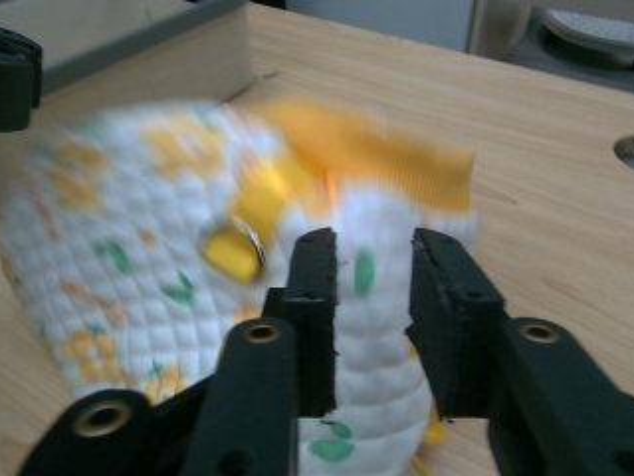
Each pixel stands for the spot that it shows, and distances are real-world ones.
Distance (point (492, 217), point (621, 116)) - 0.17 meters.
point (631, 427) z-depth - 0.05 meters.
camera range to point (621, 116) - 0.33 meters.
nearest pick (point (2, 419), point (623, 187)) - Point (2, 419).
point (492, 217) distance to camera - 0.27 meters.
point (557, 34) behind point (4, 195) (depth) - 1.16 meters.
